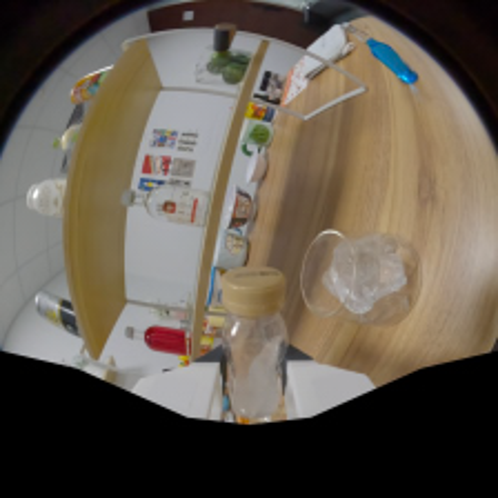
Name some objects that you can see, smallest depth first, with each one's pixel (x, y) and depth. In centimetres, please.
glass cup with ice: [372, 279], 10.6 cm
wooden shelf: [230, 147], 15.5 cm
white bottle: [170, 203], 17.3 cm
red liquid bottle: [170, 341], 22.5 cm
white mug: [238, 205], 55.0 cm
white mug: [256, 170], 55.4 cm
white mug: [232, 250], 59.7 cm

